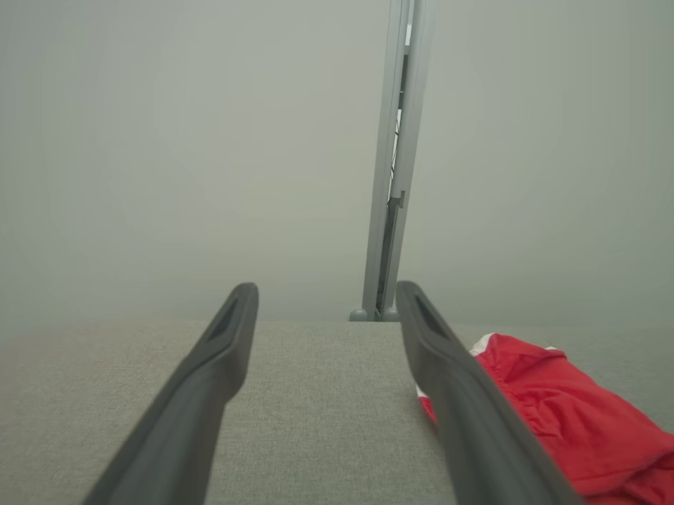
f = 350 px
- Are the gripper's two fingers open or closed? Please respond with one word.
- Open
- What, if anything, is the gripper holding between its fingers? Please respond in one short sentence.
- The gripper is not holding anything between its fingers.
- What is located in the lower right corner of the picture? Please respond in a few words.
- A crumpled red cloth item with white edging
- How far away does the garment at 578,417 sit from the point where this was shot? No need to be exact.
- The depth of the garment at 578,417 is 25 cm.
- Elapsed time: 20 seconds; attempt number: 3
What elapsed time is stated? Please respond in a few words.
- 20 seconds
